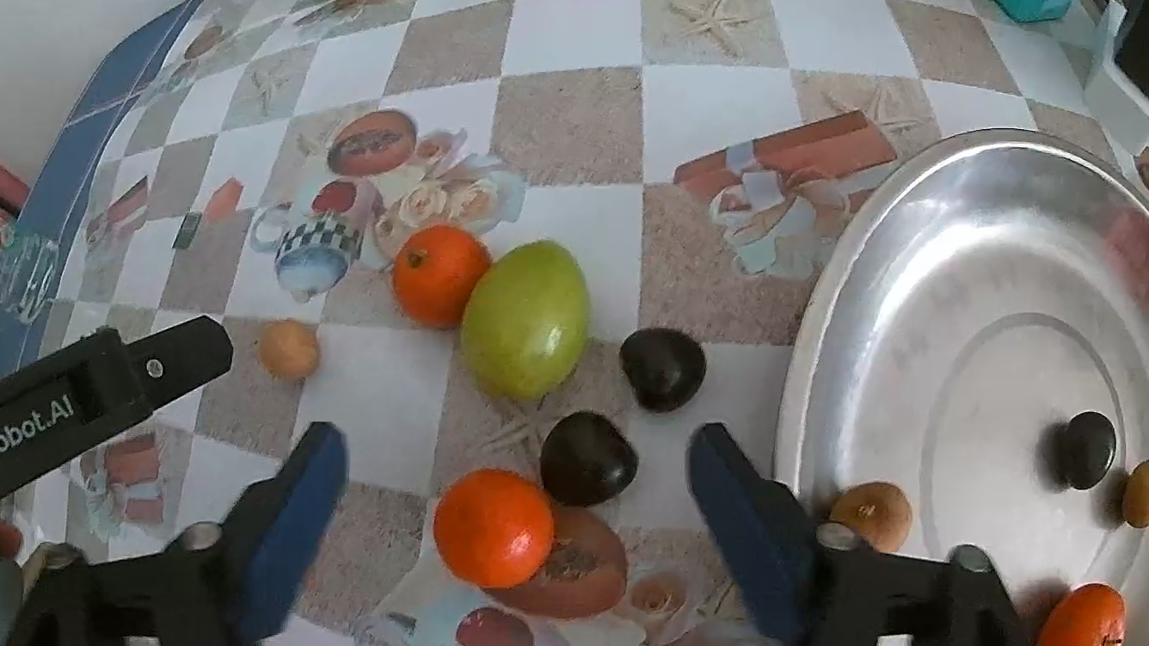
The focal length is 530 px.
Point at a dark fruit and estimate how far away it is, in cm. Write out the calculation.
Location: (660, 360)
Opposite edges: (648, 328), (683, 404)
Size in pixels = sqrt((683 - 648)^2 + (404 - 328)^2) = 84 px
True size ≈ 2.5 cm
Depth = focal length * true size / size in pixels = 530 * 2.5 / 84 = 15.8 cm
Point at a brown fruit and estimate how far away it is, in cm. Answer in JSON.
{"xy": [875, 512], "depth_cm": 11.0}
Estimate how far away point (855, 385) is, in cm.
14.0
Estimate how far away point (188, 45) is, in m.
0.399
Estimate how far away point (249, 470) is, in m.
0.200
